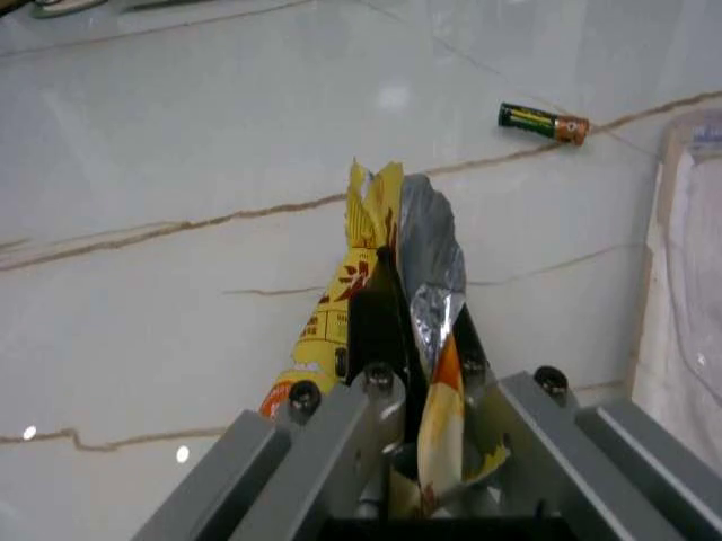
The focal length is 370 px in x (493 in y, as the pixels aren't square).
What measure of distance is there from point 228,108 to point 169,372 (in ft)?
0.598

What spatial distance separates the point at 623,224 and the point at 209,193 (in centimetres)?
21.8

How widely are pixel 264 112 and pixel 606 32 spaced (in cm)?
24.7

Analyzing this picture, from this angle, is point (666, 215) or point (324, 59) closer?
point (666, 215)

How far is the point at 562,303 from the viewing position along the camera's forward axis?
0.462ft

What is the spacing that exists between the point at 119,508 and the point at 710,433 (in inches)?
7.34

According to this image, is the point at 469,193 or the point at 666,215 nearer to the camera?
the point at 666,215

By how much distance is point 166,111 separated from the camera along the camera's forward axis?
0.992ft

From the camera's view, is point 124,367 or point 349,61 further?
point 349,61

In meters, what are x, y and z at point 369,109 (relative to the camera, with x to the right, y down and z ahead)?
(0.008, -0.083, 0.248)

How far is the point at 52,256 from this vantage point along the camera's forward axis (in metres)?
0.217

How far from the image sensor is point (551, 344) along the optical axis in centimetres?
13.3

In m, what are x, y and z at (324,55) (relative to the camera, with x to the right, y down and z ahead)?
(-0.028, -0.139, 0.312)

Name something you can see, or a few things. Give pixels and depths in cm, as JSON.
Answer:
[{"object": "small battery", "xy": [542, 121], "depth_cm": 19.2}]

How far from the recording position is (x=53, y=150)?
0.298 metres

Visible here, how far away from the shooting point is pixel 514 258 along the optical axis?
15.7 cm

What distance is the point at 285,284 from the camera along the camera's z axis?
6.79 inches

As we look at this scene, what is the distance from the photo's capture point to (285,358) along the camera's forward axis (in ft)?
0.490
